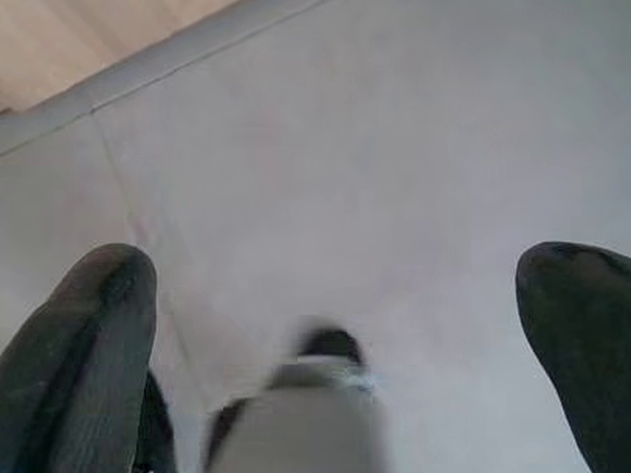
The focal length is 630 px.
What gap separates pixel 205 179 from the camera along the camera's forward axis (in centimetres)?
66.1

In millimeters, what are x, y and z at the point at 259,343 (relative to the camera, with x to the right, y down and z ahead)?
(-58, 108, 636)

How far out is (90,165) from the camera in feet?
2.211

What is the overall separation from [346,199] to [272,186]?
3.10 inches

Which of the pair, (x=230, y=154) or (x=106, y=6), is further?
(x=230, y=154)

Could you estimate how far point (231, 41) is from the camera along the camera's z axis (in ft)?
2.216

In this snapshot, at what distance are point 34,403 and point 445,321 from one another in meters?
0.587

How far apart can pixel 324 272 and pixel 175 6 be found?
306mm

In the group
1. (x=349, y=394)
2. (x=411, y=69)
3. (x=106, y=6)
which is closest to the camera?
(x=349, y=394)

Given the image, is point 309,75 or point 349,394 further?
point 309,75

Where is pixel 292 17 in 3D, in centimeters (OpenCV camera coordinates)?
(-2.6, -23.7, 67.2)

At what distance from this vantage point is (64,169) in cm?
67.6

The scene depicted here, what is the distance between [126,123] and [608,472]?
0.660 m

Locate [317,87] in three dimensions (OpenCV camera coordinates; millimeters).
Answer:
(0, -158, 661)

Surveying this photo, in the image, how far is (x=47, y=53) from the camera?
1.935 feet

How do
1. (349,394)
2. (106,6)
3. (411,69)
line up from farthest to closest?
1. (411,69)
2. (106,6)
3. (349,394)

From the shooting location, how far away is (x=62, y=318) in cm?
7.2

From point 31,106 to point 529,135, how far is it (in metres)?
0.530

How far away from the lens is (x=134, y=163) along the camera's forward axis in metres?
0.670

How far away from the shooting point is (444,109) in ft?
2.125

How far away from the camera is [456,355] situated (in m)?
0.618

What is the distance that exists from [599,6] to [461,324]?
35.1 cm
